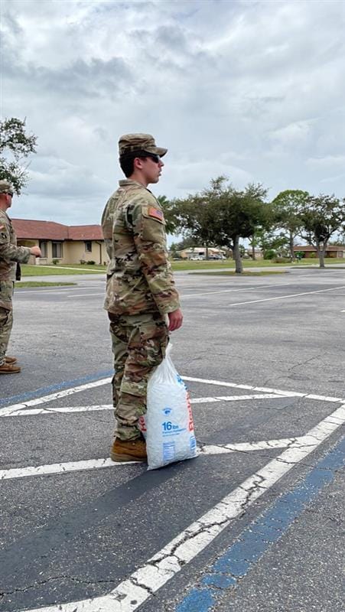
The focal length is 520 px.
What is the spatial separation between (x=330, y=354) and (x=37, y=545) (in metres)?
5.34

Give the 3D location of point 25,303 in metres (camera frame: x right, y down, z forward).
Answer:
(-4.12, -0.08, 14.65)

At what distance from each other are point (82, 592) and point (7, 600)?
30 centimetres

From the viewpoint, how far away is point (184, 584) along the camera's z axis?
2186 millimetres

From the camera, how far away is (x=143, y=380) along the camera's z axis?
11.2 ft

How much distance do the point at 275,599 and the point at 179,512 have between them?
2.59ft

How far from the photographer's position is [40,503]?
289 centimetres

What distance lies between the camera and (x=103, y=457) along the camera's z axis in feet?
11.5

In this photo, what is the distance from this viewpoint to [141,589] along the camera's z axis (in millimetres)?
2156

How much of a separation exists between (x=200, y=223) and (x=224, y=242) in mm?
2248

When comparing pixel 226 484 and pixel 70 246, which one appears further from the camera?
pixel 70 246

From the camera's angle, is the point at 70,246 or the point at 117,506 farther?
the point at 70,246

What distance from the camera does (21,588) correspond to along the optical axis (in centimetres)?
218

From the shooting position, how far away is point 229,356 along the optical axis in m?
6.91

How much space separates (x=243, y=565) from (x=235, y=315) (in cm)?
945

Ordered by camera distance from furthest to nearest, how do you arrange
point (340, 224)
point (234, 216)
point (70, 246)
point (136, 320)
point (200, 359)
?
1. point (70, 246)
2. point (340, 224)
3. point (234, 216)
4. point (200, 359)
5. point (136, 320)

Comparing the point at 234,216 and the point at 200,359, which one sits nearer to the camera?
the point at 200,359

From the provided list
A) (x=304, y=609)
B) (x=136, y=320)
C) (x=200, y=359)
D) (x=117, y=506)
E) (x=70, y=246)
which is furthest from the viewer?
(x=70, y=246)

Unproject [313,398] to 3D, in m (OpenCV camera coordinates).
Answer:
(1.31, 0.86, 4.86)

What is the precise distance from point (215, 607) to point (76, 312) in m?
10.5

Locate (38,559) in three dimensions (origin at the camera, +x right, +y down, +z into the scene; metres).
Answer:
(-0.61, 1.16, 2.38)

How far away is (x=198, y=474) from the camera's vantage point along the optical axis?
10.6 feet

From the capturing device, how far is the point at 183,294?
18.1 metres
